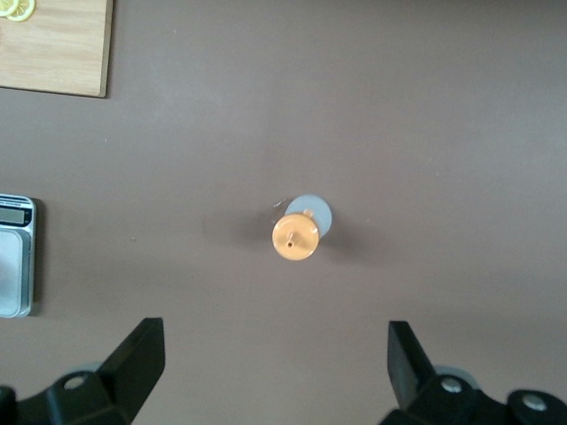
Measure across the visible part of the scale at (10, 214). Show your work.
Real size ≈ 19.7 cm
Opposite edges: (10, 195), (10, 316)
Size in pixels = 316 - 195 = 121 px
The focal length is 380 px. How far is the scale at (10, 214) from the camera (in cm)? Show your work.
Distance = focal length × real size / size in pixels = 380 × 19.7 / 121 = 61.9 cm
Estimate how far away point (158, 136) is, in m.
0.60
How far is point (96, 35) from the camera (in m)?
0.59
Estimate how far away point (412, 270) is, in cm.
57.7
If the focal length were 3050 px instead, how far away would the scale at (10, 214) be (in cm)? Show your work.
Distance = focal length × real size / size in pixels = 3050 × 19.7 / 121 = 496.6 cm
